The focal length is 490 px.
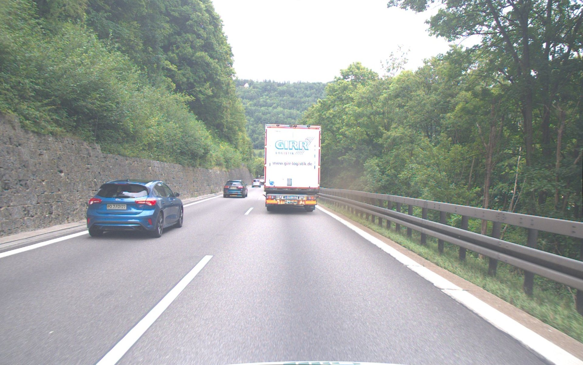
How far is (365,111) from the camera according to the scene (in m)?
60.1

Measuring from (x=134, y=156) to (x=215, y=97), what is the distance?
174ft

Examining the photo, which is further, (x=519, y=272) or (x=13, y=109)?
(x=13, y=109)

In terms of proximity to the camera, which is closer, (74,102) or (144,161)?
(74,102)

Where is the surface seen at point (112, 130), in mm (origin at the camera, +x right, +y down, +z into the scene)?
(-7945, -2028, 21185)

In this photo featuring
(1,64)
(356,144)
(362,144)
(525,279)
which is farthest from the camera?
(356,144)

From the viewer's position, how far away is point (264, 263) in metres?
9.25

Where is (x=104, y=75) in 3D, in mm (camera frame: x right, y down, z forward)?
(-6723, -3462, 17198)

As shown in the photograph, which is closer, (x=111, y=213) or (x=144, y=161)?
(x=111, y=213)

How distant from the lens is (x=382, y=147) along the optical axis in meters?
52.6

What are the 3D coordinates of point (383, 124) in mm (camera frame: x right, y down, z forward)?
(9059, -5423, 51159)

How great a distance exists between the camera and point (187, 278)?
765 centimetres

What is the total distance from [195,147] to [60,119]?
20.7 metres

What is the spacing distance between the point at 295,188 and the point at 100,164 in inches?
318

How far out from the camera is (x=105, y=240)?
11.9 m

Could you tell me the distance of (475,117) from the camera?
72.4 ft

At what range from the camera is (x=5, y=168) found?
12.1 metres

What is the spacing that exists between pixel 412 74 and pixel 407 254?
129 ft

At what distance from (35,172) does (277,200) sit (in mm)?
10527

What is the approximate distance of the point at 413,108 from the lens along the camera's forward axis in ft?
140

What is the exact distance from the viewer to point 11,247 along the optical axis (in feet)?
35.5

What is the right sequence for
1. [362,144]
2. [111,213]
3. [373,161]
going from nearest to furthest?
[111,213], [373,161], [362,144]

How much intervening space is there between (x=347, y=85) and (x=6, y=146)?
50.4m
